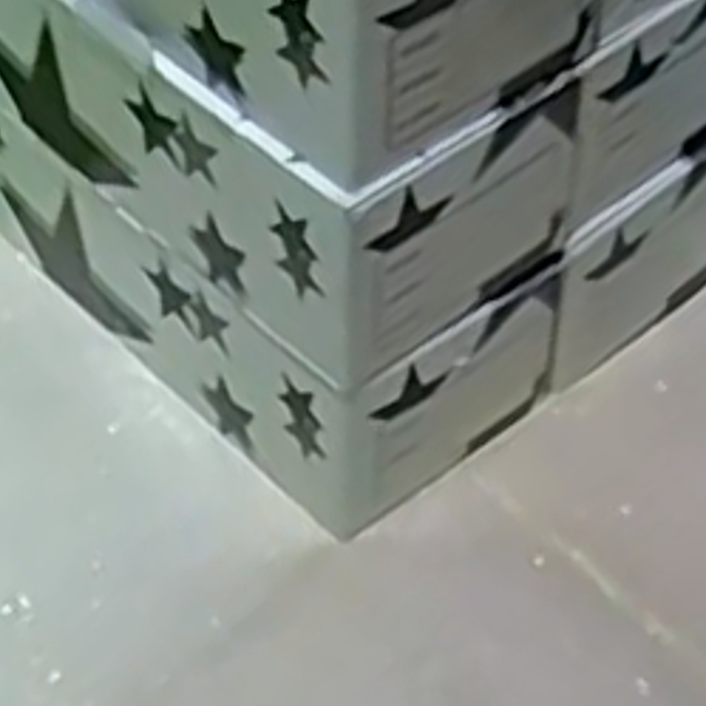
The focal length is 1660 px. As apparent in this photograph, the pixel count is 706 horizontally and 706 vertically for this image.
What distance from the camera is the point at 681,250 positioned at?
75.9cm

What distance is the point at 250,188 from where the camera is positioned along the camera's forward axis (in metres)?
0.60

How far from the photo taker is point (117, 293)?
744mm

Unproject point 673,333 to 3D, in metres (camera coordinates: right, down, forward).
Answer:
(0.145, -0.010, 0.774)

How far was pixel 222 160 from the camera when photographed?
609 millimetres

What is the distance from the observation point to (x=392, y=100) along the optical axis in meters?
0.55

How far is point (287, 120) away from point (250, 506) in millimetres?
198

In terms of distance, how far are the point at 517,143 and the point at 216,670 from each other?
0.23 metres

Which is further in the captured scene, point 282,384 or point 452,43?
point 282,384

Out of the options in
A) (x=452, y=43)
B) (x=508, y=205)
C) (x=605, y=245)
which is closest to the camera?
(x=452, y=43)

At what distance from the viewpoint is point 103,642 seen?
0.67 m

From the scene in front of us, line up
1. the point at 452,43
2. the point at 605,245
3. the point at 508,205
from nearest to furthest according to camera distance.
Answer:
1. the point at 452,43
2. the point at 508,205
3. the point at 605,245

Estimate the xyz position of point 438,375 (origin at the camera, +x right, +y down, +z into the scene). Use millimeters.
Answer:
(33, 9, 664)

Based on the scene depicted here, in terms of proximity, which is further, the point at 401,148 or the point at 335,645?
the point at 335,645

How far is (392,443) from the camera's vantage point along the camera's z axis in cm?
66.3

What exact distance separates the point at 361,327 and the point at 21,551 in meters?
0.19

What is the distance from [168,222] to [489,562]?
188 millimetres

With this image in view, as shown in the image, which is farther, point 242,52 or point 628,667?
point 628,667

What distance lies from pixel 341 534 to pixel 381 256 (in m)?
0.15

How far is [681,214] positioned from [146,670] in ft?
0.99

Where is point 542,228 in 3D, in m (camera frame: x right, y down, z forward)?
(0.075, -0.050, 0.664)

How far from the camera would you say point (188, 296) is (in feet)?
2.27

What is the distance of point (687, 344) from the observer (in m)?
0.77
